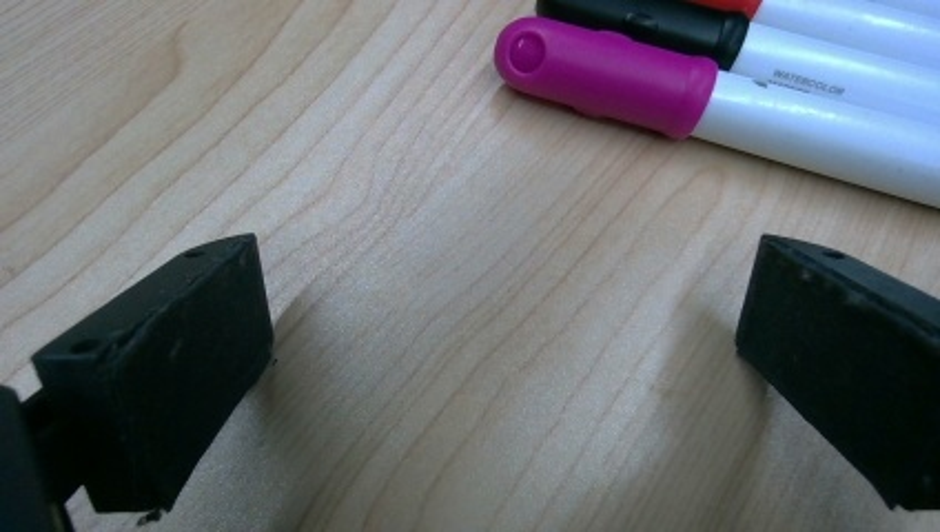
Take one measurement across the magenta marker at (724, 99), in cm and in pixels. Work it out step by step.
Actual size: about 1.4 cm
Opposite edges: (713, 141), (731, 75)
Size in pixels = sqrt((731 - 713)^2 + (141 - 75)^2) = 68 px
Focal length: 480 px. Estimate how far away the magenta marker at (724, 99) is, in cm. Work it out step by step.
Distance = focal length * actual size / size in pixels = 480 * 1.4 / 68 = 9.9 cm
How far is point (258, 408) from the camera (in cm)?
9.0
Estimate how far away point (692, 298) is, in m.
0.099
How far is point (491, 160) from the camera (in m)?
0.111
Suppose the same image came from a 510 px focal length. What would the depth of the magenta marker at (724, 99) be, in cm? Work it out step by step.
Distance = focal length * actual size / size in pixels = 510 * 1.4 / 68 = 10.5 cm
